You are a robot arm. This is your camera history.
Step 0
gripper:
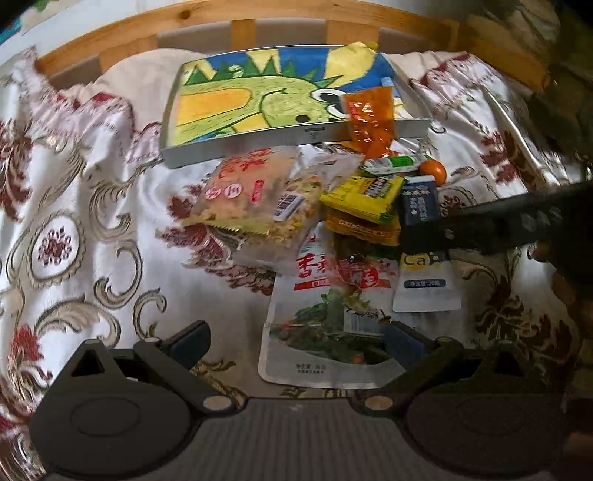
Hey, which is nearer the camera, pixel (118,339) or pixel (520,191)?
pixel (118,339)
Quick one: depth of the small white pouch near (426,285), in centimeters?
~17.0 cm
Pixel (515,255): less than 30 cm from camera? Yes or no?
yes
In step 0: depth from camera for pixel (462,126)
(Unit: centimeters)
~32.0 cm
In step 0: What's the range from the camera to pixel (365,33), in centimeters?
~42.4 cm
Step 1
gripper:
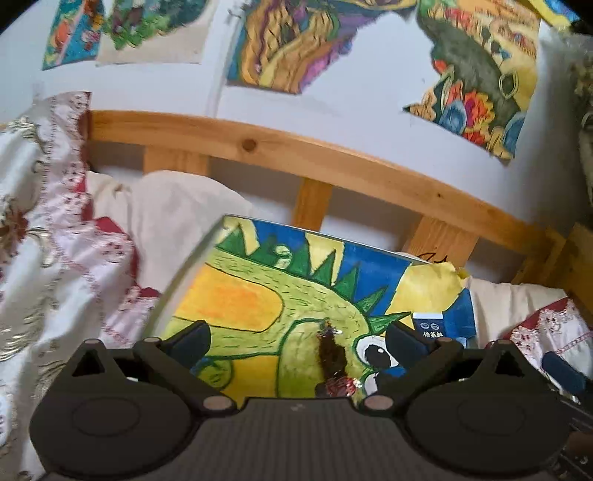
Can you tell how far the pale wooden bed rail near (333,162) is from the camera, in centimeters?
~36.4 cm
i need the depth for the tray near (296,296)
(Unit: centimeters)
~33.3 cm
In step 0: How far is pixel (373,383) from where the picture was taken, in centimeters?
~14.3 cm
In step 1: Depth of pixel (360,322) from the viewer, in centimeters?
~31.7 cm
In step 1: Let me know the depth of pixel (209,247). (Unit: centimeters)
~35.5 cm
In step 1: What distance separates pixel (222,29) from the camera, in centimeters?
~32.2 cm
